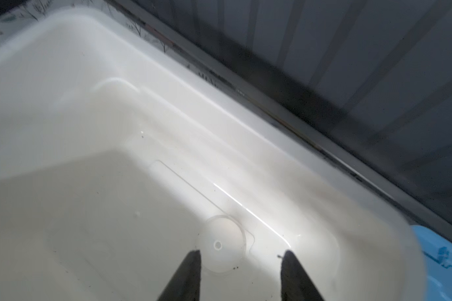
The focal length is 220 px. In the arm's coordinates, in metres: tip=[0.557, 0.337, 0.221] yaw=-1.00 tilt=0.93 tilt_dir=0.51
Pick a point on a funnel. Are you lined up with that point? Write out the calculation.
Funnel: pixel (220, 244)
Spot straight below the gripper: (226, 257)
Offset right in the image ~ -0.008 m
Offset up in the image ~ 0.013 m
Image right, in the arm's axes = (cos(yaw), sin(yaw)) = (cos(-1.00), sin(-1.00)) = (0.540, -0.841)
Image up, in the arm's axes = (-sin(yaw), cos(yaw)) = (0.841, 0.540)
Move = offset right * image right + offset up * image up = -0.008 * (0.540, -0.841) + 0.013 * (0.841, 0.540) = (0.007, 0.014) m
Goal = tip + move = (0.557, 0.337) + (0.007, 0.014) = (0.564, 0.351) m
Distance to move = sqrt(0.007**2 + 0.014**2) = 0.016 m
Lined up (within 0.02 m)? 0.016 < 0.02, so yes
